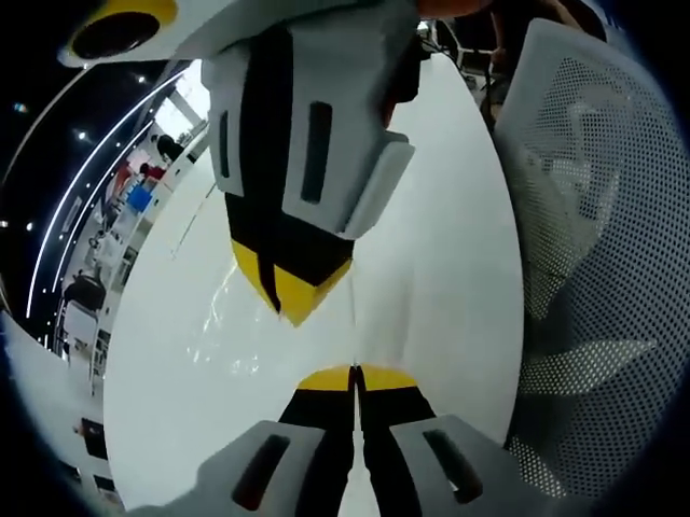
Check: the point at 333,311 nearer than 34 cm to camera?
yes

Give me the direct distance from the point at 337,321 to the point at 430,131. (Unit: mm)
Looks like 252 mm.

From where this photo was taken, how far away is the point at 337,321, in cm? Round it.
Maybe 18 cm.

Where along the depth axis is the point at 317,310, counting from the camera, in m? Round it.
It's roughly 0.19 m from the lens.

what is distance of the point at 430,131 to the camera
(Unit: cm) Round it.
It's roughly 25 cm from the lens.

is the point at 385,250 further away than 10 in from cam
no

